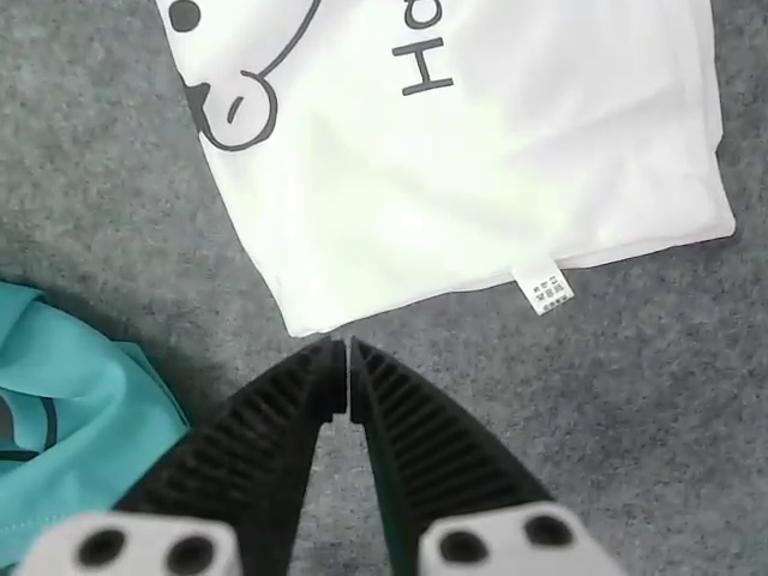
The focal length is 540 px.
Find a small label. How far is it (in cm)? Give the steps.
Location: (547, 288)
Edges: (528, 258), (555, 306)
Size in pixels = sqrt((555 - 528)**2 + (306 - 258)**2) = 55 px
Physical size ~ 1.8 cm
Depth = focal length * physical size / size in pixels = 540 * 1.8 / 55 = 17.7 cm
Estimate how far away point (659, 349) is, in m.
0.228
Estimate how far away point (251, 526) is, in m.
0.080
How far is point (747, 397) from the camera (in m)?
0.233
